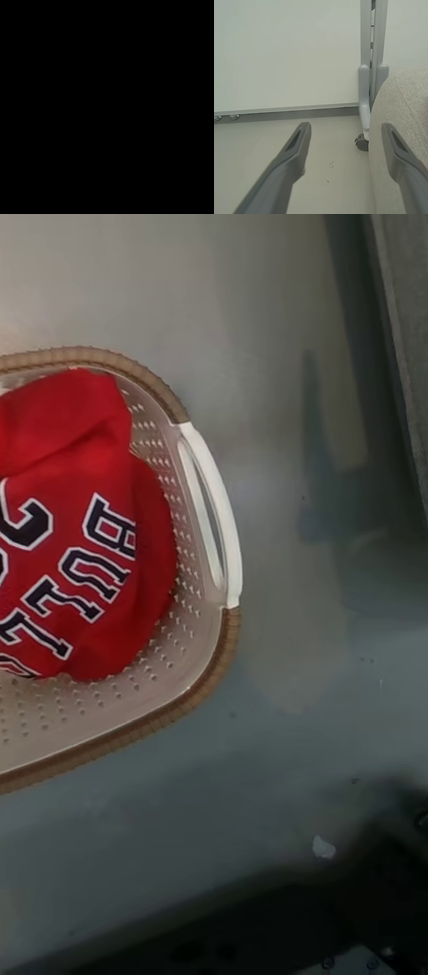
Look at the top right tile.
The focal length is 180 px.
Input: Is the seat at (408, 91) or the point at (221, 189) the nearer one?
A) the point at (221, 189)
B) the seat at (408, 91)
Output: B
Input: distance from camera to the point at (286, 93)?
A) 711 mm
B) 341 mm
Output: A
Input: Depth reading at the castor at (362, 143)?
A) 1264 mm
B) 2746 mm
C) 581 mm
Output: C
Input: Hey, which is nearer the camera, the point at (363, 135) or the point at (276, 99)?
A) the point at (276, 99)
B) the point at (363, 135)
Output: B
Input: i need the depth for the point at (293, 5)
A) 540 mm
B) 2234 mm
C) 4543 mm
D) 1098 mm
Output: A
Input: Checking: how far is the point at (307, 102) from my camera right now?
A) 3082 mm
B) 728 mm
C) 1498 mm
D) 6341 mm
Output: B
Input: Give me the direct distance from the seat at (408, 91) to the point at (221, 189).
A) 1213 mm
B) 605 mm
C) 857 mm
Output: B
